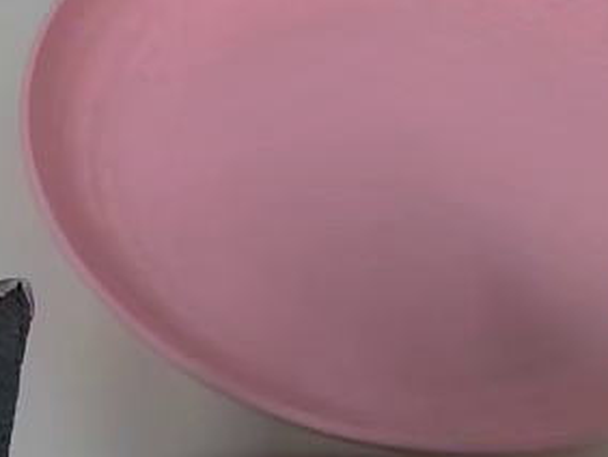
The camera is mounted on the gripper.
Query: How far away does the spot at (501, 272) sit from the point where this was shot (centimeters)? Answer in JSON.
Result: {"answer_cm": 20.8}
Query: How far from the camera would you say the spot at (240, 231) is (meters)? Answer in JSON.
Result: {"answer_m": 0.211}
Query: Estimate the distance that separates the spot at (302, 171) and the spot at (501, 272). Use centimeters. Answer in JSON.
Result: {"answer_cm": 5.7}
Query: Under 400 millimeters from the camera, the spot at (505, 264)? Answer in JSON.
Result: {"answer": true}
